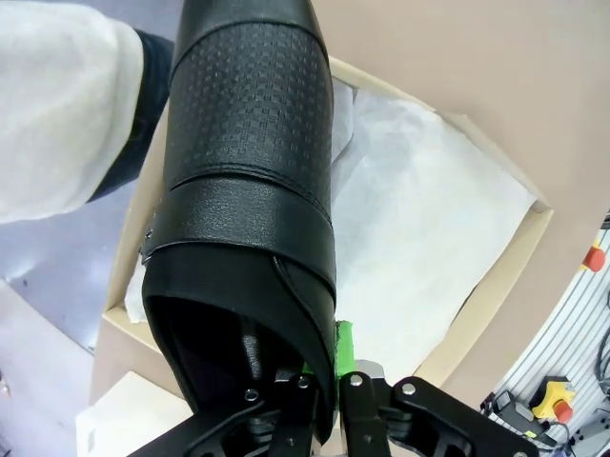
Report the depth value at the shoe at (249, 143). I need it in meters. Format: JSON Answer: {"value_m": 0.103}
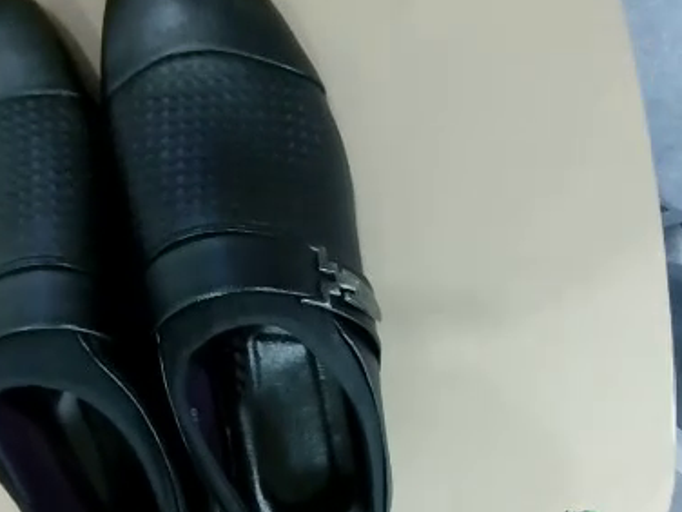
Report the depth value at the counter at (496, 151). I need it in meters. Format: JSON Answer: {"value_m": 0.293}
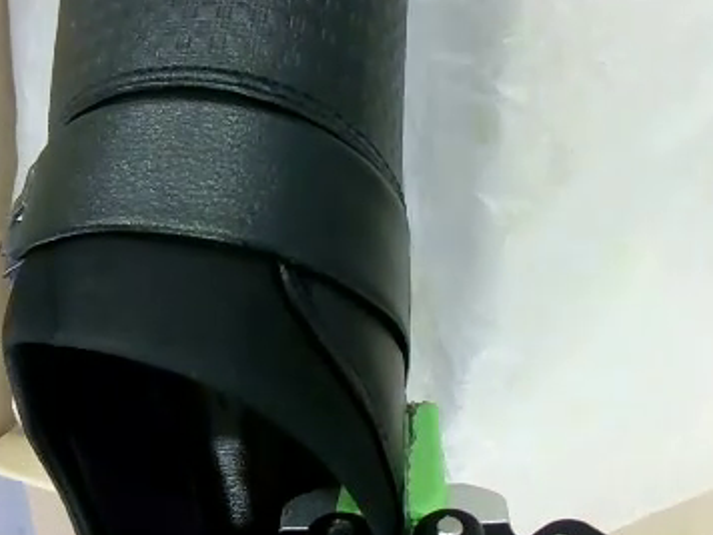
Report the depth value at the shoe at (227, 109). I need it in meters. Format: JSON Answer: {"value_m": 0.100}
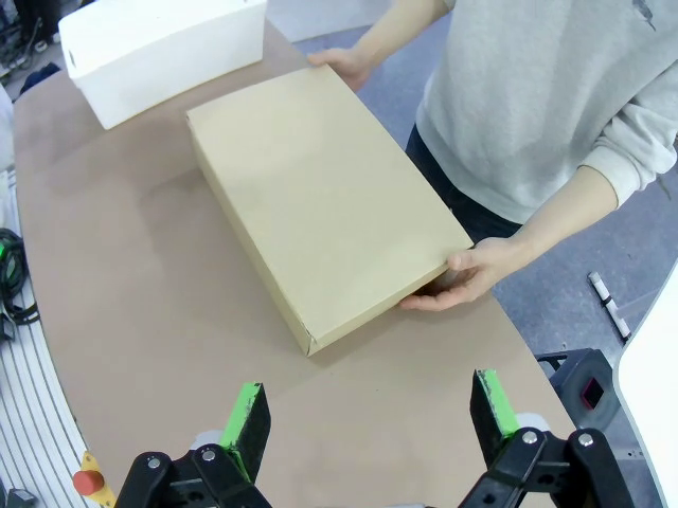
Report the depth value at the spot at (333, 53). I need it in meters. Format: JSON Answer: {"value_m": 0.506}
